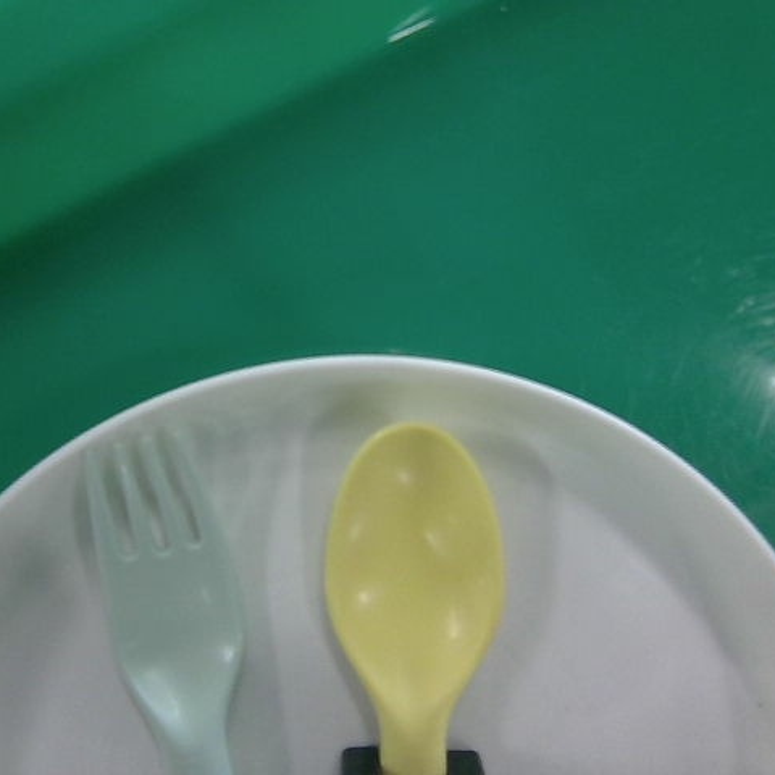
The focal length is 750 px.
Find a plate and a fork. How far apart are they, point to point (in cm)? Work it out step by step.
Plate: pixel (683, 645), depth: about 15.2 cm
Fork: pixel (165, 596), depth: about 15.2 cm
Offset across the image: about 10.6 cm
Depth offset = 15.2 - 15.2 = 0.0 cm
Distance = sqrt(offset across the image^2 + depth offset^2) = sqrt(10.6^2 + 0.0^2) = 10.6 cm
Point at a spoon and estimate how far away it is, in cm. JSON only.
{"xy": [417, 565], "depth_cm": 14.7}
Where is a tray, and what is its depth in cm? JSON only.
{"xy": [326, 209], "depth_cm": 15.8}
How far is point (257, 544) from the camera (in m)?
0.15
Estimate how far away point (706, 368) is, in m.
0.16
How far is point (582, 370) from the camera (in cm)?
15.9
